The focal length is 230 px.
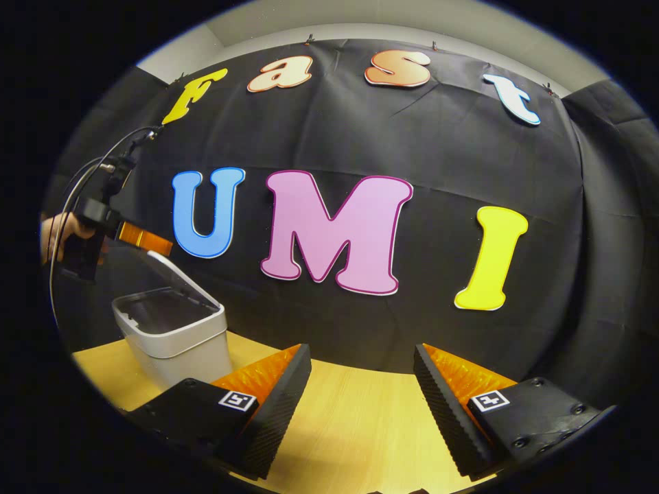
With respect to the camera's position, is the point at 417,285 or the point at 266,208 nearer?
the point at 417,285

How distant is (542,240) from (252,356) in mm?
955

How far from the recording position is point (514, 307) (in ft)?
1.41

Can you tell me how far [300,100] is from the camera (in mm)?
497

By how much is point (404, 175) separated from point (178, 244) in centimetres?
72.4

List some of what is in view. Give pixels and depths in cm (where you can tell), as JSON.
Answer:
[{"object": "wooden table", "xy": [355, 425]}, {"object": "white desktop bin", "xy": [174, 339]}, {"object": "black cloth wall", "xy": [438, 322], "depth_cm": 49.0}]

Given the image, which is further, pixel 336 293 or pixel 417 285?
pixel 336 293

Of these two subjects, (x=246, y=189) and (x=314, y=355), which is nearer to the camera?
(x=246, y=189)

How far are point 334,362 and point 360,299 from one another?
0.906 ft

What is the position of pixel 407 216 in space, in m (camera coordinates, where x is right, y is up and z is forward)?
(0.174, 0.080, 0.469)

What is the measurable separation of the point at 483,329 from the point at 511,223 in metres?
0.34

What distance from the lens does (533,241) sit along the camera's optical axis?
1.313 feet

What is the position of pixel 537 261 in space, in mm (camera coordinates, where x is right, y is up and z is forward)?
(570, -42, 402)

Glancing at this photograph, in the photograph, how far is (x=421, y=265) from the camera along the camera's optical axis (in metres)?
0.48

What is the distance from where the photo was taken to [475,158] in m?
0.41

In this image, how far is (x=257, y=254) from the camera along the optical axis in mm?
568

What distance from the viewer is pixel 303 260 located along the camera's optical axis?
539 millimetres

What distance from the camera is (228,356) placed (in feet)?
1.26
